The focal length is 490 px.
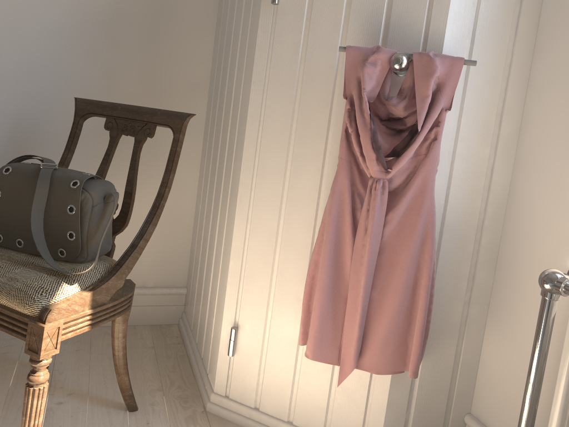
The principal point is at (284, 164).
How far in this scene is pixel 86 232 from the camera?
1213 mm

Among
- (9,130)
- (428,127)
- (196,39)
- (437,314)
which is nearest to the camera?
(428,127)

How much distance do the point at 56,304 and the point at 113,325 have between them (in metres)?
0.34

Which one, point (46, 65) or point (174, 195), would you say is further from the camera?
point (174, 195)

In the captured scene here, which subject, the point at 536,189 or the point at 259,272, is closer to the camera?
the point at 536,189

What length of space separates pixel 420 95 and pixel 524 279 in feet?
1.80

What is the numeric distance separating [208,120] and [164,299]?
0.76 m

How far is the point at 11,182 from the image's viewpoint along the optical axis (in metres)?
1.25

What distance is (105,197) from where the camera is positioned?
1.25 metres

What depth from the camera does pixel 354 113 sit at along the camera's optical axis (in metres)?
1.22

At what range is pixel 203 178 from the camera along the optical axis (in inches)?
75.9

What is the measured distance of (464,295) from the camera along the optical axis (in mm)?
1320

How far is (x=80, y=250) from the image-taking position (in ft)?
4.00

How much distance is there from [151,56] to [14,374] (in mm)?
1182

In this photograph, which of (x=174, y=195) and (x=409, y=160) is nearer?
(x=409, y=160)

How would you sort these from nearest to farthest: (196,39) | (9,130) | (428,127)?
1. (428,127)
2. (9,130)
3. (196,39)

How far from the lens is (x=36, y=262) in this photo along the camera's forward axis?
1.20 m

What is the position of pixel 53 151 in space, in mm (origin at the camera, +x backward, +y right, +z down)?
(-1814, -854, -47)

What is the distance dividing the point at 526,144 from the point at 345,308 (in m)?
0.64

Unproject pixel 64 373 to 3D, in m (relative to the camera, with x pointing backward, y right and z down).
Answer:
(-1.59, -0.71, 0.68)

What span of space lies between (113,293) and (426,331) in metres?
0.80

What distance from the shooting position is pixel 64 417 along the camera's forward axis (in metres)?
1.38

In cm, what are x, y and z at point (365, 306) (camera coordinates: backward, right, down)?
(-124, 20, 36)
